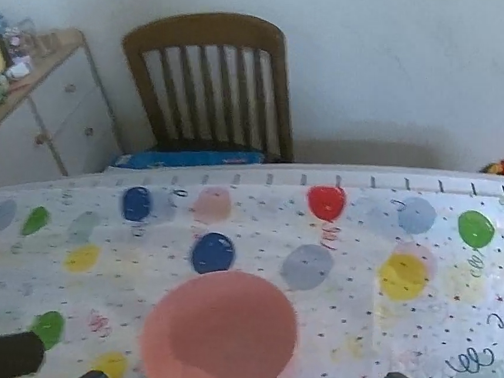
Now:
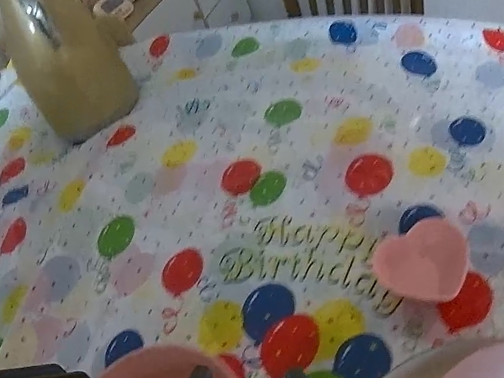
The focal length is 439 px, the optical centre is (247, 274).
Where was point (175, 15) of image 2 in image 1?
[12, 144]
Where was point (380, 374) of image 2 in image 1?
out of view
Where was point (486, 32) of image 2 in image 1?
[314, 193]
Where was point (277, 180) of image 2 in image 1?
out of view
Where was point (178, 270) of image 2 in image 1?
out of view
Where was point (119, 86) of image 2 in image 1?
out of view
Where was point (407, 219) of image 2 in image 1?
out of view
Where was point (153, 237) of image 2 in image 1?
out of view
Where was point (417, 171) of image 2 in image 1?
out of view
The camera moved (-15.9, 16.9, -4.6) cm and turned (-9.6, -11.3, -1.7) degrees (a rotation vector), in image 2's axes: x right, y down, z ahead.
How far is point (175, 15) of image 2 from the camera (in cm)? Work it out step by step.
Same point in image 1: (12, 144)
Lens distortion: too large to triangulate
Estimated depth ≈ 86.0 cm
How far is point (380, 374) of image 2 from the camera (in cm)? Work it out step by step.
Same point in image 1: out of view, so can't triangulate
Estimated depth ≈ 29.5 cm
